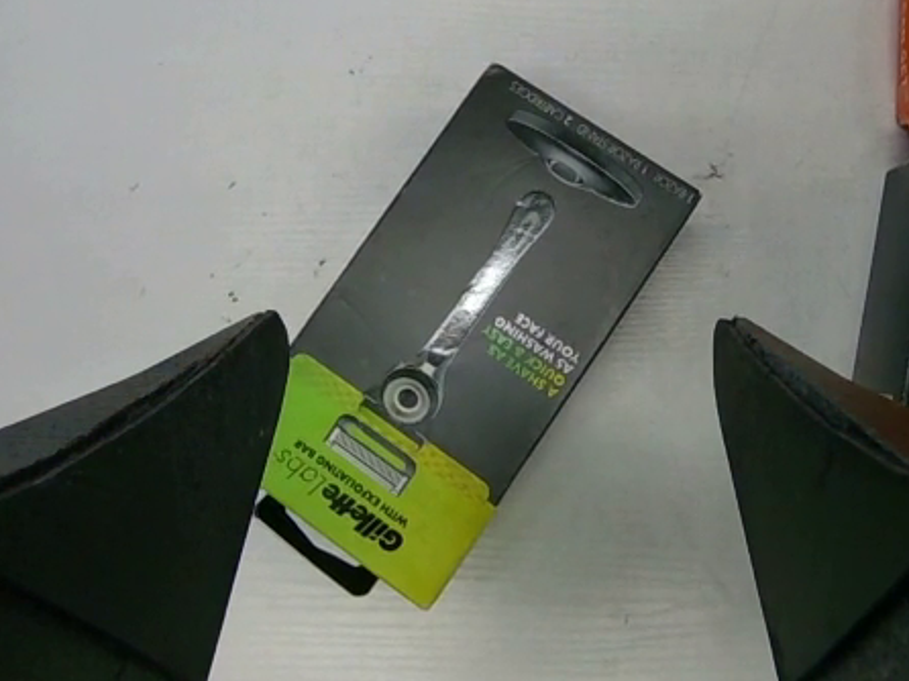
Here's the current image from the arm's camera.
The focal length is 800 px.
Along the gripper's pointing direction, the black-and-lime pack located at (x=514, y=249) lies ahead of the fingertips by 0.104 m.
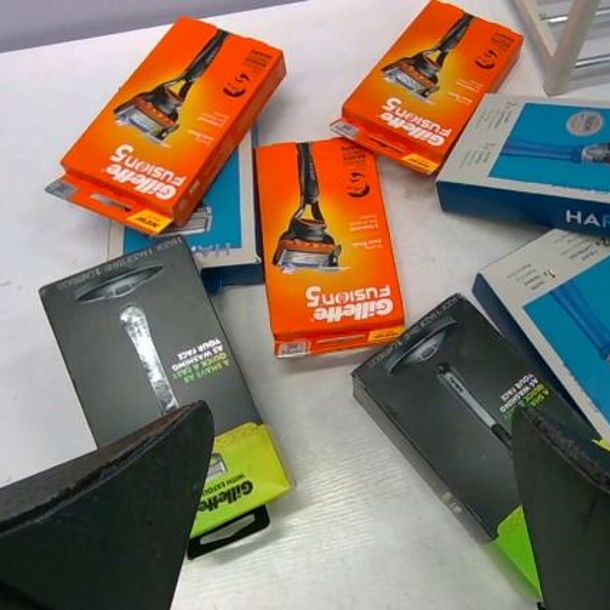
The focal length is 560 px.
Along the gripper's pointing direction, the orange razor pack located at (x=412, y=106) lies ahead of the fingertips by 0.385 m.
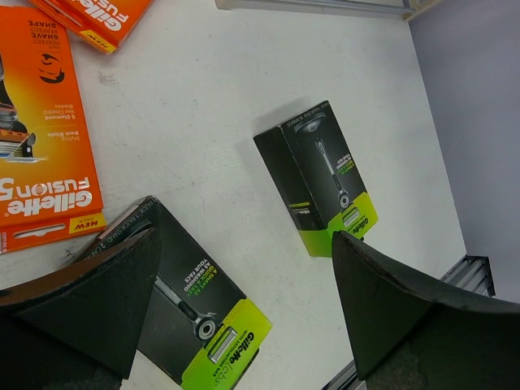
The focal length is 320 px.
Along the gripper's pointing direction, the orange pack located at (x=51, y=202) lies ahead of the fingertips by 0.077 m.
